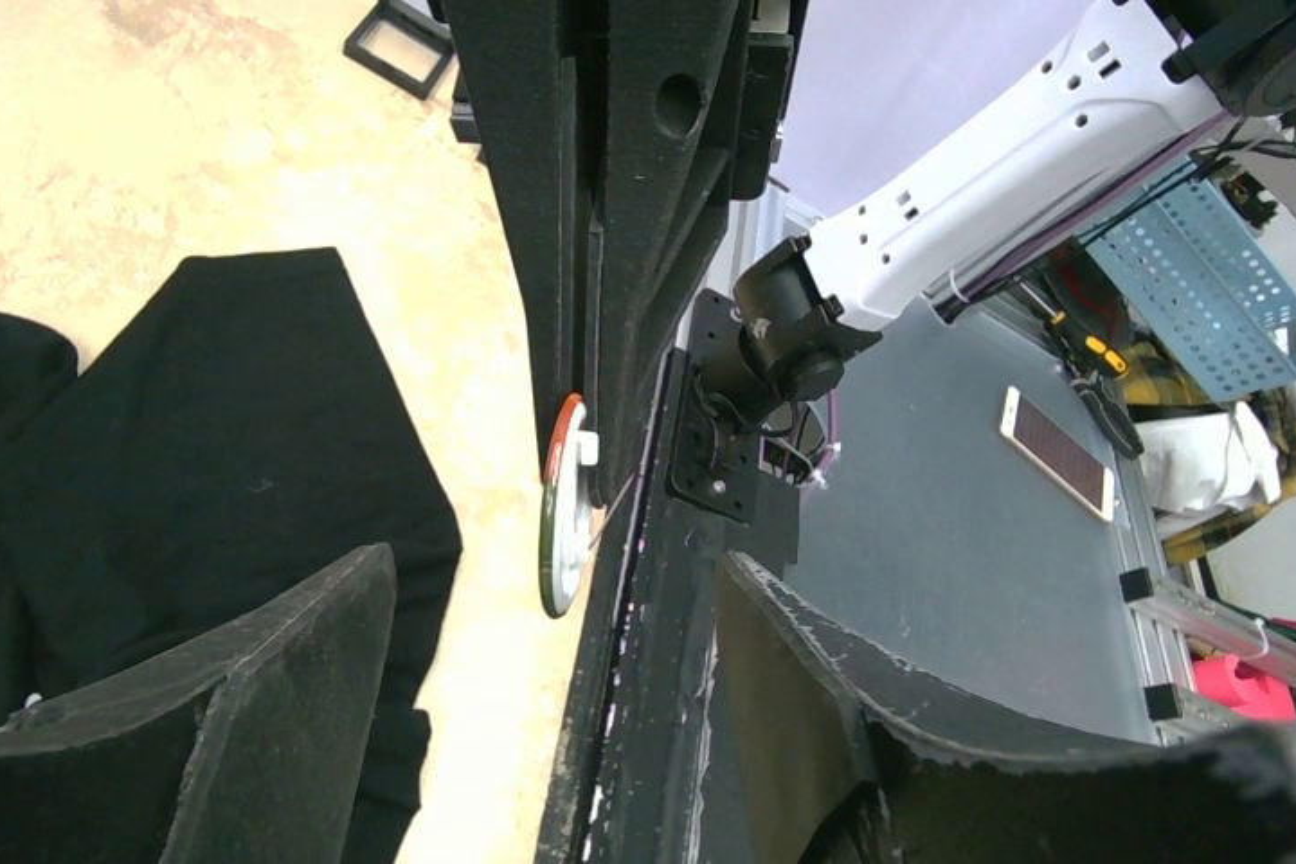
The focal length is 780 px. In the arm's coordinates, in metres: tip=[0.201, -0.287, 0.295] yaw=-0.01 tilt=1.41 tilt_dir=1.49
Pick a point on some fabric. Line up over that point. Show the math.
Fabric: pixel (63, 517)
Going straight down, the gripper lands at: (552, 563)
Error right in the image ~ -0.135 m
Error up in the image ~ 0.097 m
Image right, in the arm's axes = (cos(yaw), sin(yaw)) = (cos(-0.01), sin(-0.01)) = (1.000, -0.010)
Image up, in the arm's axes = (-sin(yaw), cos(yaw)) = (0.010, 1.000)
Move = error right * image right + error up * image up = -0.135 * (1.000, -0.010) + 0.097 * (0.010, 1.000) = (-0.134, 0.098) m
Target = tip + move = (0.201, -0.287) + (-0.134, 0.098) = (0.067, -0.189) m
Length of the move = sqrt((-0.134)**2 + 0.098**2) = 0.166 m
Lined up before the move (within 0.02 m)? 0.166 >= 0.02, so no
